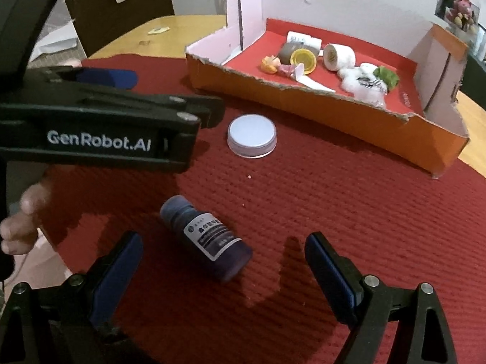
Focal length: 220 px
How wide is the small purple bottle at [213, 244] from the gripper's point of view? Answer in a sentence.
The estimated width of the small purple bottle at [213, 244] is 2.4 cm.
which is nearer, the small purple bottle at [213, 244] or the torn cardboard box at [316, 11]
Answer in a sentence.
The nearer to the camera, of the small purple bottle at [213, 244] and the torn cardboard box at [316, 11], is the small purple bottle.
